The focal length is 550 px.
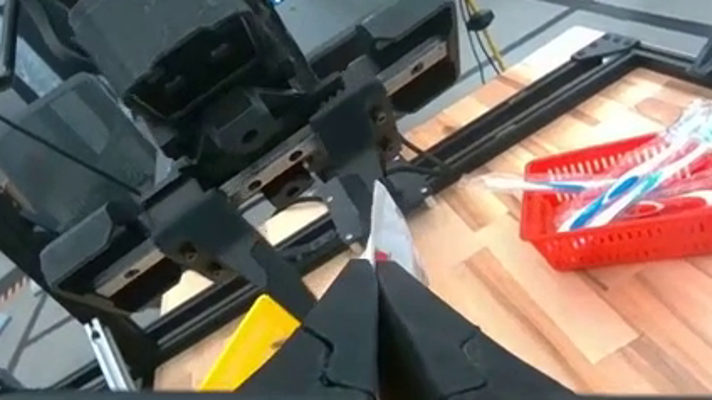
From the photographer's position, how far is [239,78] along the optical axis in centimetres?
19.5

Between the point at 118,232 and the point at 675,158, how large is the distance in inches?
17.32

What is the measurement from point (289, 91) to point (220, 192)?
0.152 feet

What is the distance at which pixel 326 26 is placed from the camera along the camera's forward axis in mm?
996

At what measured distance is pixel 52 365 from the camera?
2610 millimetres

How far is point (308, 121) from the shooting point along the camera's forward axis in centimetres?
20.7

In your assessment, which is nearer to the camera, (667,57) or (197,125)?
(197,125)

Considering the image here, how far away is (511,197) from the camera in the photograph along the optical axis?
0.613 meters

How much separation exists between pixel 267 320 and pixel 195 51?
460 mm

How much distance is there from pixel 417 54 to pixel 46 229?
534 millimetres

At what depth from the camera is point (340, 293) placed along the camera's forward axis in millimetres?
88

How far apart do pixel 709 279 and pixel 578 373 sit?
12.5cm

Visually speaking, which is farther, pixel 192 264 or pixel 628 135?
pixel 628 135

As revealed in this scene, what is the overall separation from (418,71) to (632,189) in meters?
0.328

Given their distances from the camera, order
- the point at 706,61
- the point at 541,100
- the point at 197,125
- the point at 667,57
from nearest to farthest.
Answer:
the point at 197,125, the point at 706,61, the point at 667,57, the point at 541,100

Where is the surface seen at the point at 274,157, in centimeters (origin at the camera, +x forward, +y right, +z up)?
(20.7, -3.1, 1.6)

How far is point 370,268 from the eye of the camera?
0.101m

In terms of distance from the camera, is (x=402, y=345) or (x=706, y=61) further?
(x=706, y=61)

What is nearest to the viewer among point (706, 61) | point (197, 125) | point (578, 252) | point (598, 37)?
point (197, 125)

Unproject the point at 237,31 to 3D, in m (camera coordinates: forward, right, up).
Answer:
(0.170, -0.038, 0.054)

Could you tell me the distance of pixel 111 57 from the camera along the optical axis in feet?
0.531

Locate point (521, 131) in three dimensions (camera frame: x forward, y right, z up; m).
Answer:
(0.683, 0.204, 0.085)

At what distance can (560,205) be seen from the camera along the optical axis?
51.2 cm
